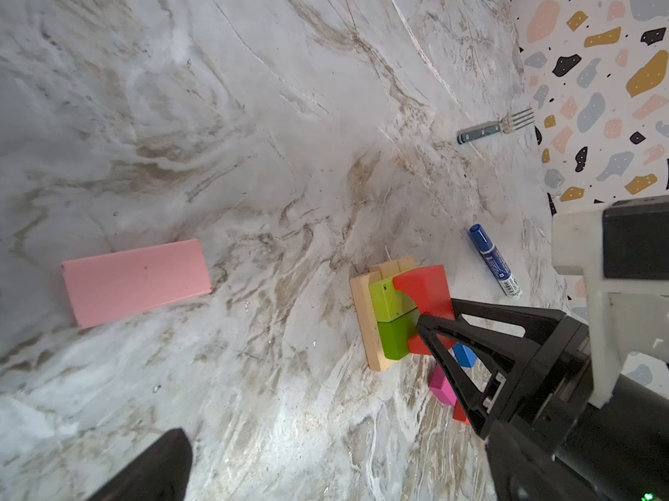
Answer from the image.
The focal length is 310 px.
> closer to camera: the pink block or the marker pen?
The pink block.
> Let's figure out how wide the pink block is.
3.0cm.
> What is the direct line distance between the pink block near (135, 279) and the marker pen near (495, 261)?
38.9cm.
